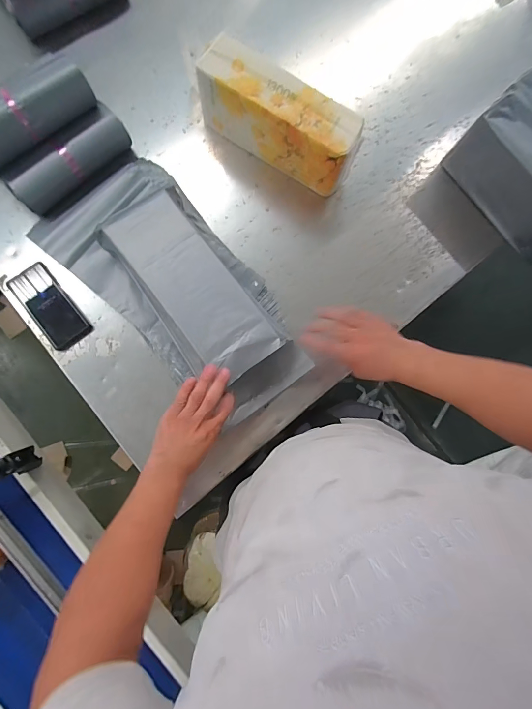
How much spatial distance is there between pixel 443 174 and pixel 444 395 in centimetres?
54.5

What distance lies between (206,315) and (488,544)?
45.5 centimetres

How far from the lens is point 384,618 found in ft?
0.655

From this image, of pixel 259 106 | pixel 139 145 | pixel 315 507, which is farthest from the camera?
pixel 139 145

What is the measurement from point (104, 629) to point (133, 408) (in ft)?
1.131

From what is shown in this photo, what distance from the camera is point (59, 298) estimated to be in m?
0.655

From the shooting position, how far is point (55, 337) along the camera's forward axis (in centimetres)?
64.5

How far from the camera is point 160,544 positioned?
17.44 inches

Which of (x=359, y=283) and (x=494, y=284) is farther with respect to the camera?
(x=494, y=284)

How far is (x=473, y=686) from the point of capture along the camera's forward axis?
0.513ft

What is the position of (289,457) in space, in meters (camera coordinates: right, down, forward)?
(0.029, 0.126, 0.418)

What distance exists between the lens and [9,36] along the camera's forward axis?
2.516ft

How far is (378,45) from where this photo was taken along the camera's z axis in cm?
79.8

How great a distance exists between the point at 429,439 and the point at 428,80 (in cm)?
127.6

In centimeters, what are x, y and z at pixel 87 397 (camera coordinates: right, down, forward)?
(-33.4, 8.0, 64.1)

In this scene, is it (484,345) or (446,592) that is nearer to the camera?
(446,592)

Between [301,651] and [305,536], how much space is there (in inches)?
3.33

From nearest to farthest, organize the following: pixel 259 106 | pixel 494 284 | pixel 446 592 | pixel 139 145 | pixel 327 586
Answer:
pixel 446 592 < pixel 327 586 < pixel 259 106 < pixel 139 145 < pixel 494 284

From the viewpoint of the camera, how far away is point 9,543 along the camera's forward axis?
2.265 feet

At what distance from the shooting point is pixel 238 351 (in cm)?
56.7

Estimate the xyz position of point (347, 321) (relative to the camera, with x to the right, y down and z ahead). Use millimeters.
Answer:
(131, -52, 549)

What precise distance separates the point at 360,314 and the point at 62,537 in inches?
31.84

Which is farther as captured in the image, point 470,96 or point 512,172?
point 470,96
